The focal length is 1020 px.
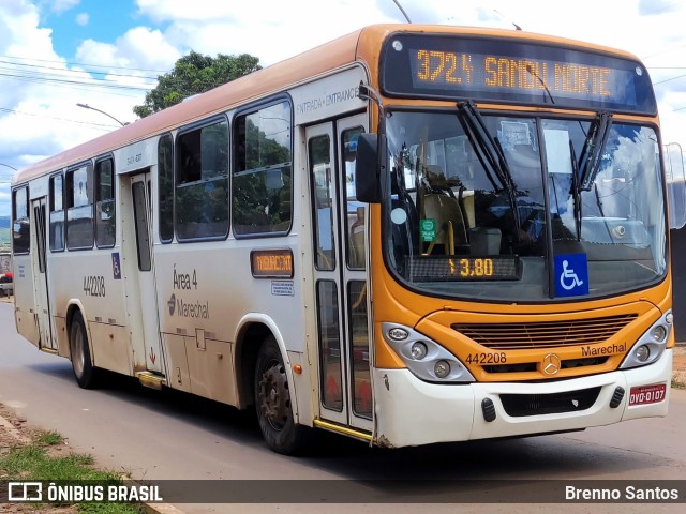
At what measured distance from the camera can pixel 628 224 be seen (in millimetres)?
7656

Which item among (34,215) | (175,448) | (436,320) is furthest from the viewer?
(34,215)

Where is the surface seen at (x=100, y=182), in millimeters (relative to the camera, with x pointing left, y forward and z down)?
(3125, 13164, -959)

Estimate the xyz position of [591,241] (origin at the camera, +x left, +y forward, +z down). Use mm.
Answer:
(-1806, 7445, -113)

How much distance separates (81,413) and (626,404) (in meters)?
6.88

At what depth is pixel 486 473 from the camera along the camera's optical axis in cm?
793

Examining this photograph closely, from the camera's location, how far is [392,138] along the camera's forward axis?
7.06m

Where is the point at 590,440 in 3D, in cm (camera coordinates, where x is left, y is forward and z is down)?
(-224, 927, 167)

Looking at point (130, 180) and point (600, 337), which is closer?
point (600, 337)

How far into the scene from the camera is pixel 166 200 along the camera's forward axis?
10883mm

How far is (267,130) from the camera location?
28.7 ft

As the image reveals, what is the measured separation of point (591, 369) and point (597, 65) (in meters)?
2.33

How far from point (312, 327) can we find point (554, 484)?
2.16 meters

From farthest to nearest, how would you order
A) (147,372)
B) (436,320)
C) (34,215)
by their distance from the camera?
(34,215) → (147,372) → (436,320)

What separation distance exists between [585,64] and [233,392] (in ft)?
13.9

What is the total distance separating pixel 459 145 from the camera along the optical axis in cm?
718

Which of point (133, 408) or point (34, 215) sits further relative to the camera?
point (34, 215)

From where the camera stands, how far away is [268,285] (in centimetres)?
865

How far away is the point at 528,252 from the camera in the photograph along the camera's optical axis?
723 cm

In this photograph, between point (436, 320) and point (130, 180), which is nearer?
point (436, 320)

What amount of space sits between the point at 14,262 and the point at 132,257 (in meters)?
6.05

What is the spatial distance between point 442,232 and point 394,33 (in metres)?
1.44

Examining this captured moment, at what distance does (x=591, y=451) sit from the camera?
28.7ft
